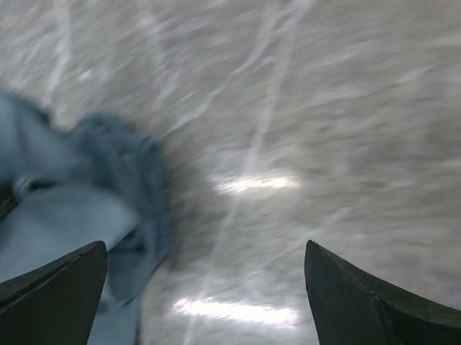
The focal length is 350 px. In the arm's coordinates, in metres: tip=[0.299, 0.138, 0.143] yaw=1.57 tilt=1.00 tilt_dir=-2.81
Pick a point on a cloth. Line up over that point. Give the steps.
Cloth: at (87, 182)
Spot straight below the gripper: (288, 238)
Gap right in the picture ≈ -0.117 m
Gap up in the picture ≈ 0.040 m
Picture right, in the arm's axes = (cos(yaw), sin(yaw)) = (cos(1.57), sin(1.57)) = (0.001, 1.000)
Picture up, in the arm's axes = (-sin(yaw), cos(yaw)) = (-1.000, 0.001)
Move = gap right × picture right + gap up × picture up = -0.117 × (0.001, 1.000) + 0.040 × (-1.000, 0.001) = (-0.040, -0.117) m
New position = tip + move = (0.299, 0.138) + (-0.040, -0.117) = (0.259, 0.021) m
Distance to move = √((-0.040)² + (-0.117)²) = 0.124 m
Lined up to begin with (within 0.02 m)? 0.124 ≥ 0.02, so no
